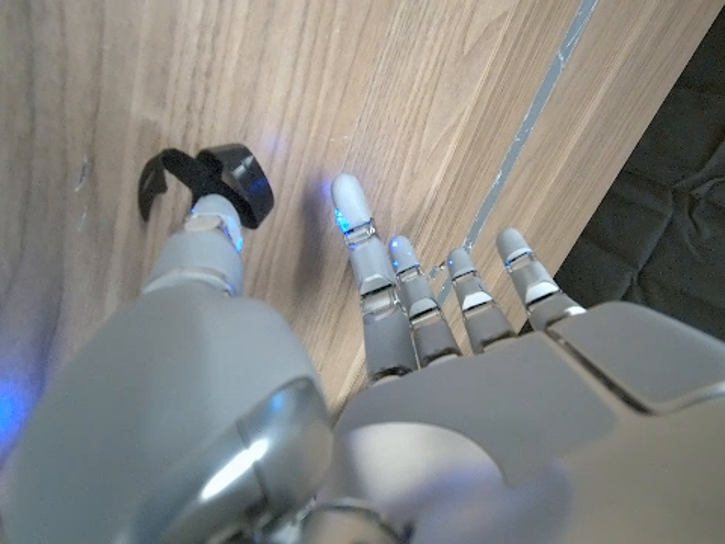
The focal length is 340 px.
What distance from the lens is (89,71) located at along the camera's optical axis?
125 mm

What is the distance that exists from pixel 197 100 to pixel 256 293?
0.097 meters

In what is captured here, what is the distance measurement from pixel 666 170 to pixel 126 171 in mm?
573

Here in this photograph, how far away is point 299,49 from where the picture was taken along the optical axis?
15.4 centimetres

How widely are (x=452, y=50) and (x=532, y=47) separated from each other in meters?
0.079

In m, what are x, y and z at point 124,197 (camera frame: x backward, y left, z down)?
(-0.148, 0.095, -0.028)

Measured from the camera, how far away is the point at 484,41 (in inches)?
8.04

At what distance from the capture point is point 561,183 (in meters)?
0.347

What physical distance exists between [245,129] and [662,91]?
487mm

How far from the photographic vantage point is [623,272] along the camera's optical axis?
0.448 m

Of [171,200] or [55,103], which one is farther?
[171,200]

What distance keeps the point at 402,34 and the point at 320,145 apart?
0.220 feet

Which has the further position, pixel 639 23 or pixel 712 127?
pixel 712 127

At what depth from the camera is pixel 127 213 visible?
151mm

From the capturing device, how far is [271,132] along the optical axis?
0.541 ft

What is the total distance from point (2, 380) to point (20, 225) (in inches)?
2.66

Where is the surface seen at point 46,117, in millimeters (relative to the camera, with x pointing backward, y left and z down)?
(-125, 105, -47)

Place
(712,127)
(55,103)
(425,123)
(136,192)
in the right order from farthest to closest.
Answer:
1. (712,127)
2. (425,123)
3. (136,192)
4. (55,103)

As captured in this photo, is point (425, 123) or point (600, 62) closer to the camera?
point (425, 123)

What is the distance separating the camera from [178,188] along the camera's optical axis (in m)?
0.157

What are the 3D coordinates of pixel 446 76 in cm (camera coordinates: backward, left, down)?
(-20.2, -5.2, -10.8)

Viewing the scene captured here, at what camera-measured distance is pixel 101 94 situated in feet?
0.425

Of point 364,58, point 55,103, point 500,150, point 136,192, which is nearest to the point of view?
point 55,103
